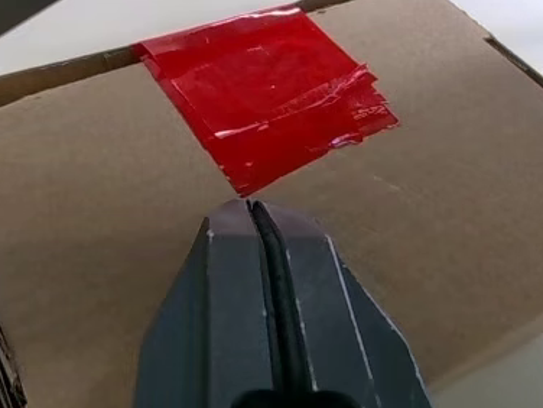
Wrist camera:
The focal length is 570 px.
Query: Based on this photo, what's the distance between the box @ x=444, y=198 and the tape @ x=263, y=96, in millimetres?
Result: 45 mm
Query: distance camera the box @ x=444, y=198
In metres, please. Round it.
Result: 0.12 m
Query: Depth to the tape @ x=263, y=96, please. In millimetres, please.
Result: 132 mm
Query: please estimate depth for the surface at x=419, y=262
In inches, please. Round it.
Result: 4 in
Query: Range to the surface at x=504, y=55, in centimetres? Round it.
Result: 16 cm
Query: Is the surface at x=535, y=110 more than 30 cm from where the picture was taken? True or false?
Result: false
